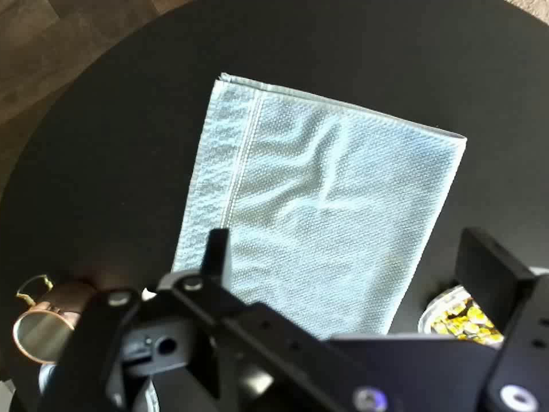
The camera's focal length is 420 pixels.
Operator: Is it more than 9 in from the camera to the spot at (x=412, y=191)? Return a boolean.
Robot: True
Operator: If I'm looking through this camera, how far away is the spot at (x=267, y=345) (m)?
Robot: 0.085
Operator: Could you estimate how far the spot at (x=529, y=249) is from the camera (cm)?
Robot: 58.9
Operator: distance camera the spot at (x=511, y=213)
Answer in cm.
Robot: 57.5
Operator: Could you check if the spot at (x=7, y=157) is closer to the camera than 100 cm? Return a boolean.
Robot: False
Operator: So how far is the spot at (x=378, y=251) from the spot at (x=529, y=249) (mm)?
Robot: 209
